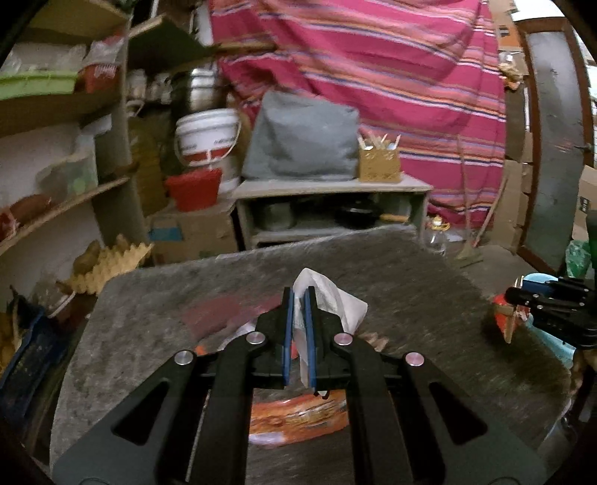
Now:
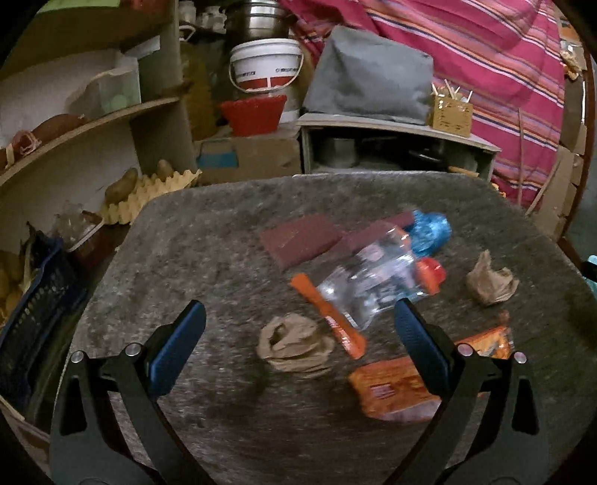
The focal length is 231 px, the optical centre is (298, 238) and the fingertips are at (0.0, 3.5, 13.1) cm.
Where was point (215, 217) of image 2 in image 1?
[155, 298]
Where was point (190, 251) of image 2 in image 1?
[138, 325]
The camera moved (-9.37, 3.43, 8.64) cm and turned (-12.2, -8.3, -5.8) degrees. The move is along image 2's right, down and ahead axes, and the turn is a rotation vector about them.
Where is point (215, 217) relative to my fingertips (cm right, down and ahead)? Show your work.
Match in image 1: (155, 298)
Lens distortion: too large to triangulate
Estimated depth ≈ 31.2 cm
Right of the camera ≈ -11.7 cm
Down from the camera ≈ -2.9 cm
Offset = (right, down, depth) - fingertips = (-11.7, -2.9, 31.2) - (0.0, 3.5, 13.1) = (-11.7, -6.4, 18.1) cm
Between the fingers? no
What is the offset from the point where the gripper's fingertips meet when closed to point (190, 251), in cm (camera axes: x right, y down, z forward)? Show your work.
Match in image 1: (138, 325)
Lens distortion: too large to triangulate
Estimated depth ≈ 26.0 cm
Right of the camera ≈ -13.2 cm
Down from the camera ≈ 1.6 cm
Offset = (right, down, depth) - fingertips = (-13.2, 1.6, 26.0) - (0.0, 3.5, 13.1) = (-13.2, -1.9, 12.9) cm
Between the fingers? no
